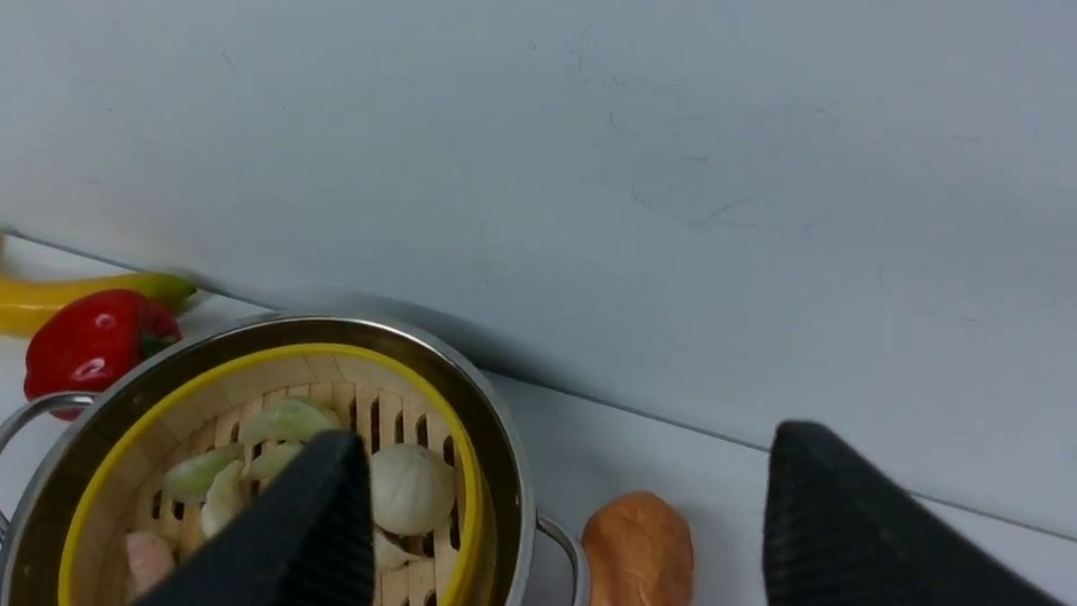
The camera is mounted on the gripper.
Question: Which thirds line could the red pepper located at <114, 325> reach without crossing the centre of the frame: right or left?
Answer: left

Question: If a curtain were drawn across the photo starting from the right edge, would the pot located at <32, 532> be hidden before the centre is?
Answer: no

